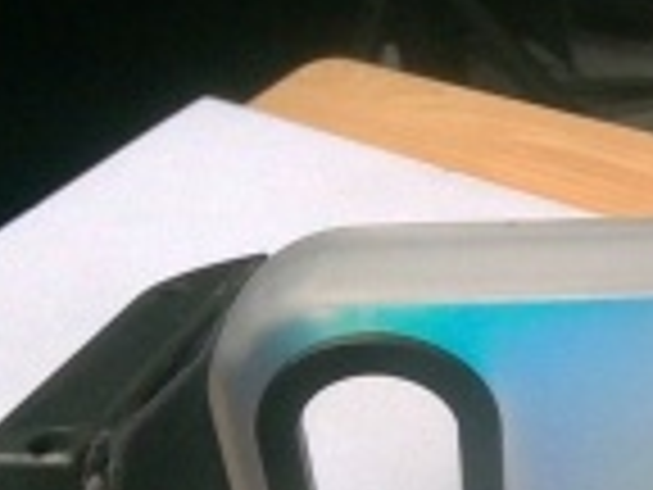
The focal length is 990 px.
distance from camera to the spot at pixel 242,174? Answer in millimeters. 558
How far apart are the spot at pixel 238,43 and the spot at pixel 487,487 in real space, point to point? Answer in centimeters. 143
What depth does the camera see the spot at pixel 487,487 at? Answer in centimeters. 7
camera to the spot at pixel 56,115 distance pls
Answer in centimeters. 128
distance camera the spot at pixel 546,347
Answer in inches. 3
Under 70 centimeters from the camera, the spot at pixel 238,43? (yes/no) No.
